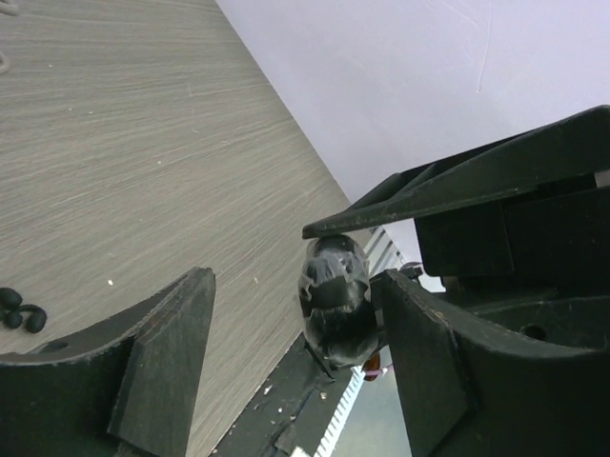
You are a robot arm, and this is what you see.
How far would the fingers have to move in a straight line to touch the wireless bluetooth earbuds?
Approx. 26.7 cm.
